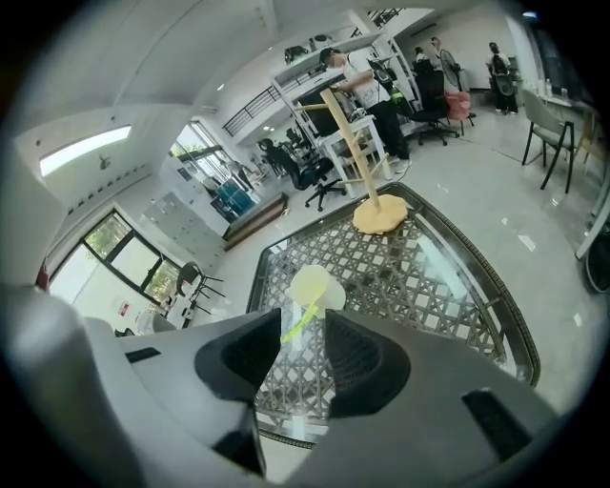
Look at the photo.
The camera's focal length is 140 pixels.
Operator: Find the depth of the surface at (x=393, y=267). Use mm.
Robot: Around 276 mm.
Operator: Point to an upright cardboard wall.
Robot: No upright cardboard wall in view, so I can't say.
